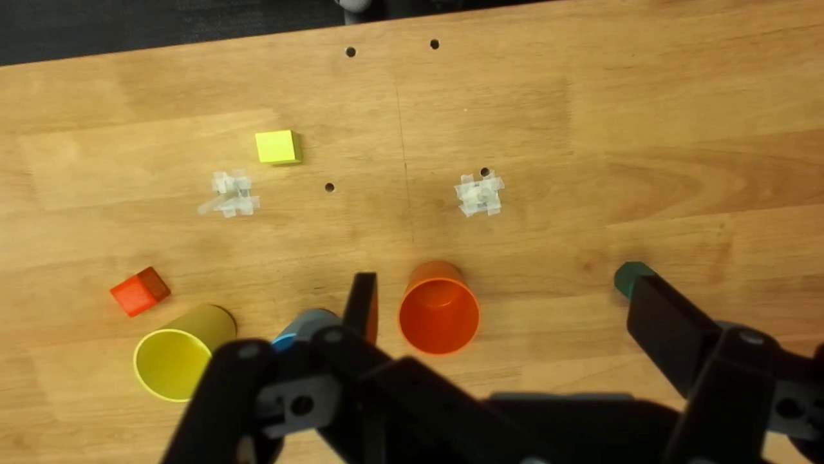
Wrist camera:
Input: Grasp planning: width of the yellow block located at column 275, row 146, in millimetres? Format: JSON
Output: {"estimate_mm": 40}
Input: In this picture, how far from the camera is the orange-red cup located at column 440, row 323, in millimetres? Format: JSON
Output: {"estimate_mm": 494}
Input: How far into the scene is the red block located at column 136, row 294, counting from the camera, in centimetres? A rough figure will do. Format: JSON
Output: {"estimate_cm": 49}
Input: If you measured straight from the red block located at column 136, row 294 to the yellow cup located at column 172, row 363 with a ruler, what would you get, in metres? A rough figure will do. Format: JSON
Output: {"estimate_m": 0.08}
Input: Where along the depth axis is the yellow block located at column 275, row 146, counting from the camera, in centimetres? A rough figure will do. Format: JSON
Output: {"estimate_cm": 45}
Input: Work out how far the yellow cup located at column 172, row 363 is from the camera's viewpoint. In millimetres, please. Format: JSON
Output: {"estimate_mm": 493}
